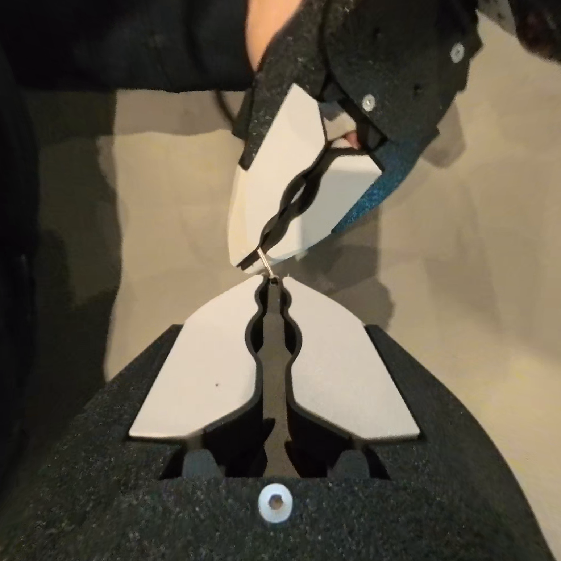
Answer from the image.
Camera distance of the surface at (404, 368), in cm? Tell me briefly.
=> The estimated depth of the surface at (404, 368) from the camera is 7.8 cm.
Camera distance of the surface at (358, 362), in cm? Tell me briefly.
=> The estimated depth of the surface at (358, 362) from the camera is 8.0 cm.
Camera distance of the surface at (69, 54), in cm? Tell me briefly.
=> The estimated depth of the surface at (69, 54) from the camera is 20.9 cm.
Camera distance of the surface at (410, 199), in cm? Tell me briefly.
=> The estimated depth of the surface at (410, 199) from the camera is 21.6 cm.
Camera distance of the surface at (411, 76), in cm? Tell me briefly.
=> The estimated depth of the surface at (411, 76) from the camera is 13.7 cm.
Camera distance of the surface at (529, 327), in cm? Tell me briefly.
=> The estimated depth of the surface at (529, 327) from the camera is 19.9 cm.
